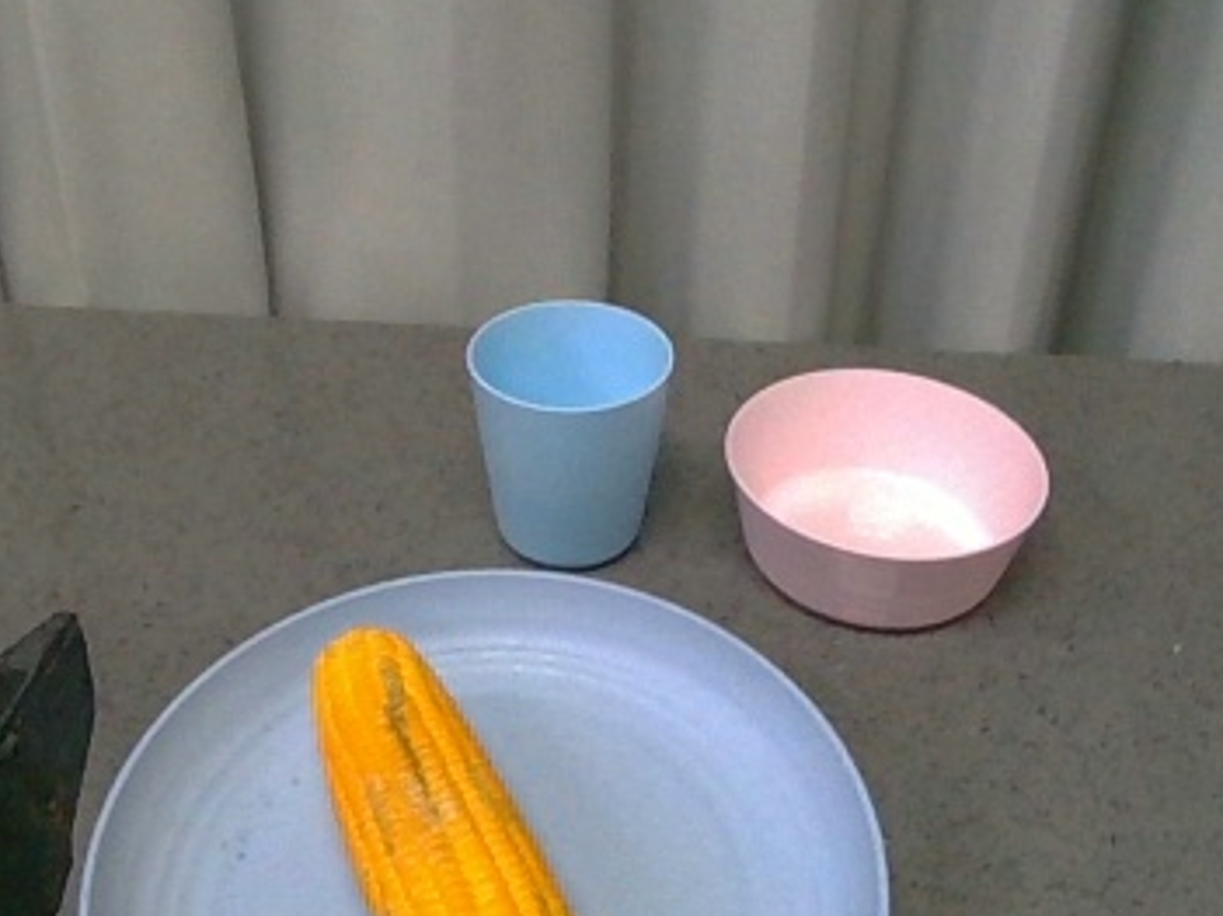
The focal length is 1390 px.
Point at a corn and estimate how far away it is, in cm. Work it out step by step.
Location: (454, 875)
Edge pixels: (370, 912), (535, 837)
Apparent span = sqrt((535 - 370)^2 + (912 - 837)^2) = 181 px
Physical span: about 4.7 cm
Depth = focal length * physical span / apparent span = 1390 * 4.7 / 181 = 36.1 cm
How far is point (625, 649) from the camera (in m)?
0.477
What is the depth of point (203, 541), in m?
0.556
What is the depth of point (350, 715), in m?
0.414
